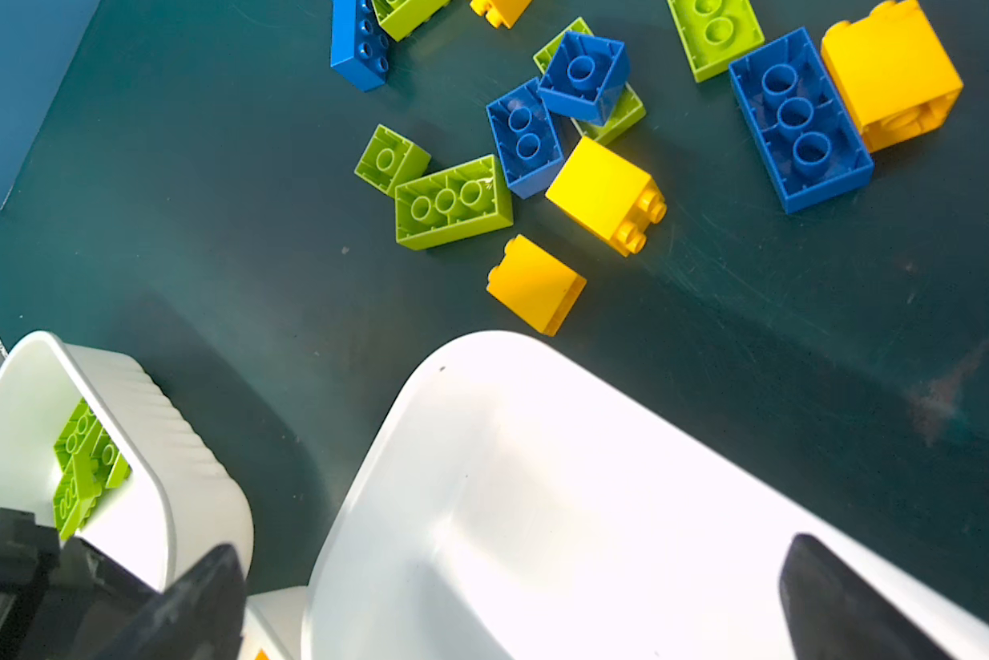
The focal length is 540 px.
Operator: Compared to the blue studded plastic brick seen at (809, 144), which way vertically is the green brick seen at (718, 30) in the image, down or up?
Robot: up
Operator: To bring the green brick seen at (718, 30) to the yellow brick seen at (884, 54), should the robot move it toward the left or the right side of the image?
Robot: right
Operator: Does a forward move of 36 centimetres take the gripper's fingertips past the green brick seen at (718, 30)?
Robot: yes
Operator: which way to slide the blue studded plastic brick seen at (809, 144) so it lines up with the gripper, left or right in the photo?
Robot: left
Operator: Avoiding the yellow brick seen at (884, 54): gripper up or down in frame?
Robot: down
